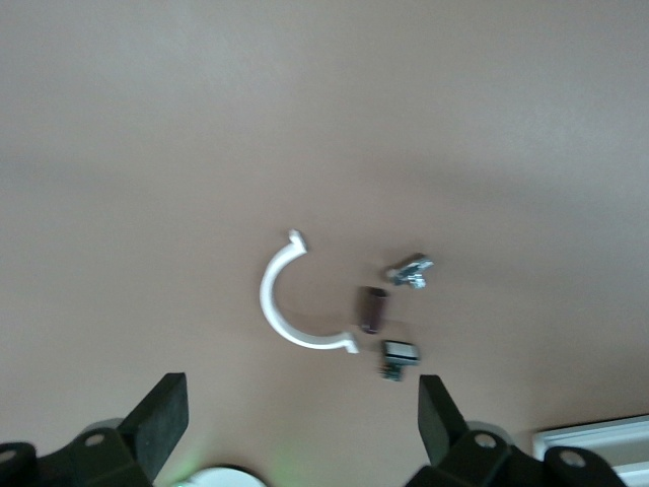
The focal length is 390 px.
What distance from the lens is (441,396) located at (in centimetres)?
13.1

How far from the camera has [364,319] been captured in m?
0.562

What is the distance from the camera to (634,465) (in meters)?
0.562

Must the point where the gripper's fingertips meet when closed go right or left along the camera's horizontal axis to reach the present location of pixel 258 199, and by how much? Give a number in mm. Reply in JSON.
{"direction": "left", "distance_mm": 82}

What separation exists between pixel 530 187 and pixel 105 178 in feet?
1.839

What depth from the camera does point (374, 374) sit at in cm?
61.4

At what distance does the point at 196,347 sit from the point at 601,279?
0.606 meters

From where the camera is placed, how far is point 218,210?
528 millimetres

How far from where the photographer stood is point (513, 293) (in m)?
0.569

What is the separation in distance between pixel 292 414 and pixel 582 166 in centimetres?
55.8

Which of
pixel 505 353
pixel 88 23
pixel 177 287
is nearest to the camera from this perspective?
pixel 88 23

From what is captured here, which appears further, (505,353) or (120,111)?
(505,353)

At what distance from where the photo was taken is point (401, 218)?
1.744 ft

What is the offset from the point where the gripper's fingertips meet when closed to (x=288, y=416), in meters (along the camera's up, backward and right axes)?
(-0.213, -0.476, -0.054)

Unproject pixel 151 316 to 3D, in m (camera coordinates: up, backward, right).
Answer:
(-0.101, -0.580, -0.261)

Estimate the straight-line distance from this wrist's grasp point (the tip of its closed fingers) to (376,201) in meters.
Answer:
0.388

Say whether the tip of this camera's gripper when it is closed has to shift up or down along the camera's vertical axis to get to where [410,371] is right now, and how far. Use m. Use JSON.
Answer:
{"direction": "down", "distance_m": 0.131}

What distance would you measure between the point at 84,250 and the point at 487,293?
1.888ft

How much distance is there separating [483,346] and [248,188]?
0.418 m

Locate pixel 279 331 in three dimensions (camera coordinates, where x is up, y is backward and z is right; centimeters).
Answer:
(-12.0, -56.5, -7.0)

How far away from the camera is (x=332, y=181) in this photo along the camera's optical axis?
1.689 feet

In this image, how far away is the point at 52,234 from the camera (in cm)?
53.8

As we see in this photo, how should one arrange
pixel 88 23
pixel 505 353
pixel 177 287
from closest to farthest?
1. pixel 88 23
2. pixel 177 287
3. pixel 505 353

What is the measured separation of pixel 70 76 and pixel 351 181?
0.366 meters

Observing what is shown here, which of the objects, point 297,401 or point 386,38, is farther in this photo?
point 297,401

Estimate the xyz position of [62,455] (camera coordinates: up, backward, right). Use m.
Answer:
(-0.057, -0.107, -0.073)

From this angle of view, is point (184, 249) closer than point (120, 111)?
No
